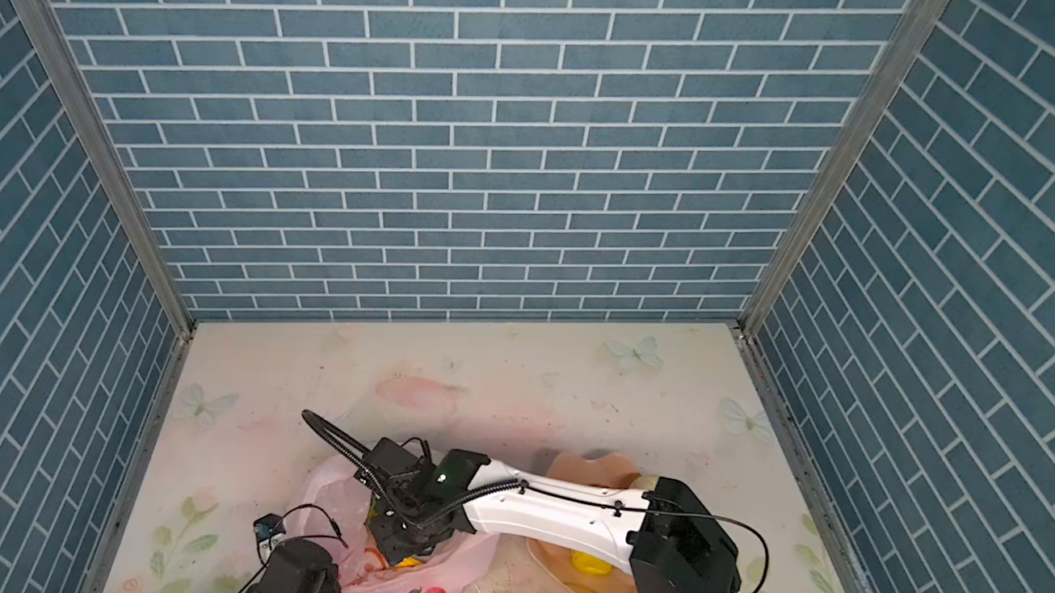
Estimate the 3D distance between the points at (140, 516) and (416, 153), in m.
0.746
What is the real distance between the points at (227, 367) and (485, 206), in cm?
58.5
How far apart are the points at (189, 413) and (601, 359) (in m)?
0.792
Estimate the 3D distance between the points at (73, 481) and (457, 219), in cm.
75.9
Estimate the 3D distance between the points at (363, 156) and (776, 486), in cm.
89.1
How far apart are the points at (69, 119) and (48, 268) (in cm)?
24.2
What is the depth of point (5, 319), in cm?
76.7
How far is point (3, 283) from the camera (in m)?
0.760
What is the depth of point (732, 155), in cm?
98.4
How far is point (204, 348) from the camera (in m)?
1.207
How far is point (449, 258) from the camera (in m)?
1.145
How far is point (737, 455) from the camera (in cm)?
104.9
